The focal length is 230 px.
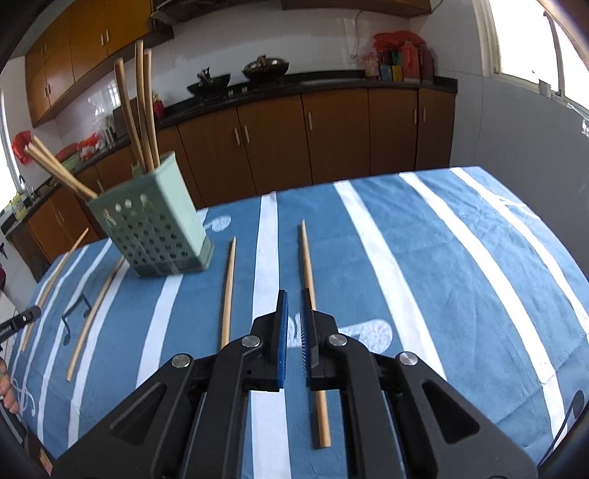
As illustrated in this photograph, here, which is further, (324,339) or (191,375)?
(324,339)

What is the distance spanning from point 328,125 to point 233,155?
60.7cm

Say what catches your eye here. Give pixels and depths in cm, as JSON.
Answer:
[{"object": "loose chopstick", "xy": [307, 265], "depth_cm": 25.1}]

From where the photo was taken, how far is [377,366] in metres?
0.070

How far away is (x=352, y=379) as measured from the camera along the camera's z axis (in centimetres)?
5.9

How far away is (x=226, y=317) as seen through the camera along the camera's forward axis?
0.213 meters

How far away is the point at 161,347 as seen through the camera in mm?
194

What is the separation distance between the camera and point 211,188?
1.412 metres

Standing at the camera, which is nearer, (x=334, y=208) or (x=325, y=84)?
(x=334, y=208)

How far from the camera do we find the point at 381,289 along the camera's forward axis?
0.213m

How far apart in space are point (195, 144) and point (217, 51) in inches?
34.18

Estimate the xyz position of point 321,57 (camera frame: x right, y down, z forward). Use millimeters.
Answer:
(212, -1440, 1365)

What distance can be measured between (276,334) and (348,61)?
202.4 centimetres

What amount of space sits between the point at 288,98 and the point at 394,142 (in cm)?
75.5

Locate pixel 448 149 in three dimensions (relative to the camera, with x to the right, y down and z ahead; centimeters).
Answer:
(120.2, -70.6, 137.7)

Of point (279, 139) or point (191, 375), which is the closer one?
point (191, 375)

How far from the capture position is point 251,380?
65mm

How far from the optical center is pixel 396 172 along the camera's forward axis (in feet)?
4.904
